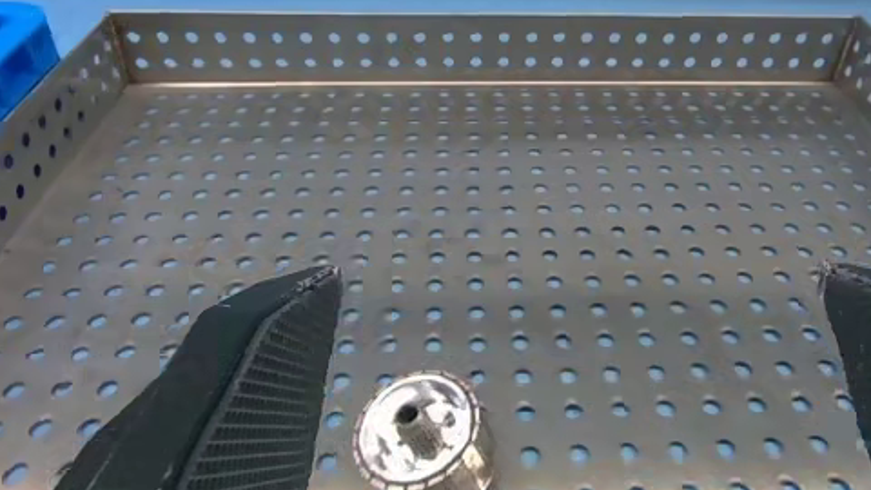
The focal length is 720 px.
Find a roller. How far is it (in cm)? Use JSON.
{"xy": [421, 447], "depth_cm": 19.0}
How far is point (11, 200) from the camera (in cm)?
28.8
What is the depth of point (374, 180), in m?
0.334
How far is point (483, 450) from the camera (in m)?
0.203
